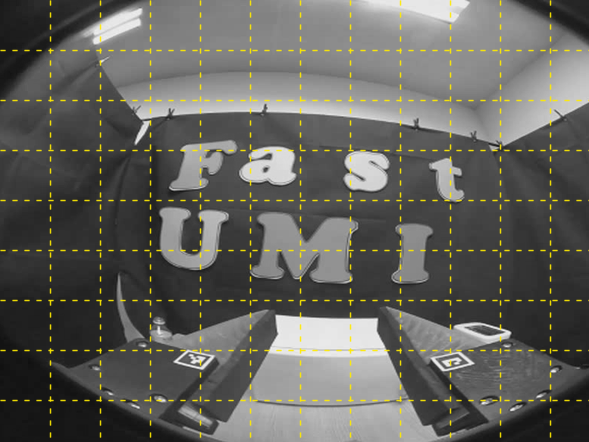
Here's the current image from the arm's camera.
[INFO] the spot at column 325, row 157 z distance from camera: 0.983 metres.
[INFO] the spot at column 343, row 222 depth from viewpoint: 0.885 metres.
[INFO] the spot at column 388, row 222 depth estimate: 0.860 metres.
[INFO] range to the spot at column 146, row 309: 0.884 metres.
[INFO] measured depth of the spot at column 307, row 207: 0.917 metres.
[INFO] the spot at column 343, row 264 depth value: 0.857 metres.
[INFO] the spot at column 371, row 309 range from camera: 0.807 metres.
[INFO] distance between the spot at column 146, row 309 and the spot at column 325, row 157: 1.114 metres.
